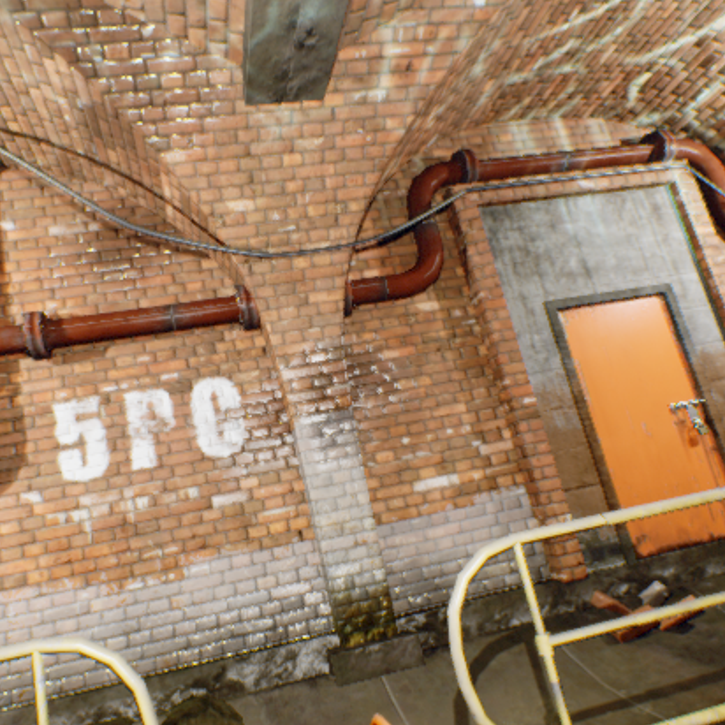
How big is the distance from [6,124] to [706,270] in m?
6.02

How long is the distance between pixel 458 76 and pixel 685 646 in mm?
4332

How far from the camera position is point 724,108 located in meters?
5.76

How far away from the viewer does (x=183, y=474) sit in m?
4.06

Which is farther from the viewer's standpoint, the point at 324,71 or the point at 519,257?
the point at 519,257

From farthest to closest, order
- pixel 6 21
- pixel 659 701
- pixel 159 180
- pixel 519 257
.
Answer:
1. pixel 519 257
2. pixel 159 180
3. pixel 659 701
4. pixel 6 21

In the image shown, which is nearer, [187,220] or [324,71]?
[324,71]

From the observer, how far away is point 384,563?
4.25 meters

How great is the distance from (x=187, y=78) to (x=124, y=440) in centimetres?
255

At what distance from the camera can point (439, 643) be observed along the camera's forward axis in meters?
4.09

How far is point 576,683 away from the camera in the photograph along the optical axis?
3650 mm

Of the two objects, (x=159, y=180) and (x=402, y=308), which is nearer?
(x=159, y=180)

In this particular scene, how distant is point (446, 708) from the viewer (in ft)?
11.4

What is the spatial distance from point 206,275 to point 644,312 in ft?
12.7

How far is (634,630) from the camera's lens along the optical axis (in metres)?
4.06

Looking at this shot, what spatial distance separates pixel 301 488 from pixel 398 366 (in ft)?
4.24

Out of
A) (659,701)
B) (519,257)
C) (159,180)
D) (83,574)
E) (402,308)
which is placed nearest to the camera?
(659,701)

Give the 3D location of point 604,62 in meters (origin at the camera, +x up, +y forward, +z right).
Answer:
(2.55, 5.30, 2.02)

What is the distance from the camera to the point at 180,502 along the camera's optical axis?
3.99 m

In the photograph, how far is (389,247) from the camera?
5.07 m

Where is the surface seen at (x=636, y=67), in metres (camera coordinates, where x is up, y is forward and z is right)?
(2.56, 5.45, 2.34)

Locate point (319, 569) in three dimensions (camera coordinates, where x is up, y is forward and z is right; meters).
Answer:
(-1.55, 4.11, -0.34)

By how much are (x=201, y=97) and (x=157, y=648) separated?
12.4ft
